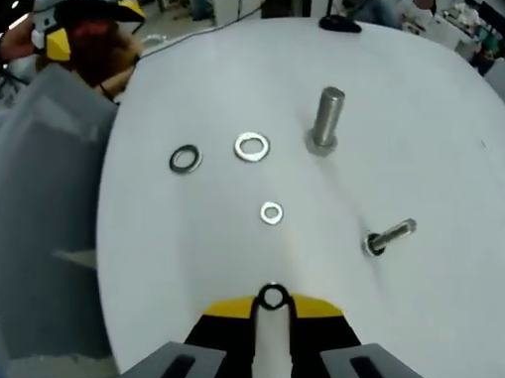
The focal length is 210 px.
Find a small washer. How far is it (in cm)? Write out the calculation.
Location: (249, 157)
Opposite edges: (234, 147), (269, 147)
Apparent size = 269 - 234 = 35 px
True size ≈ 3.4 cm
Distance = focal length * true size / apparent size = 210 * 3.4 / 35 = 20.4 cm
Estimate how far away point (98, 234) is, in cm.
16.8
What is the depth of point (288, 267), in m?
0.154
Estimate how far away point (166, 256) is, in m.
0.160
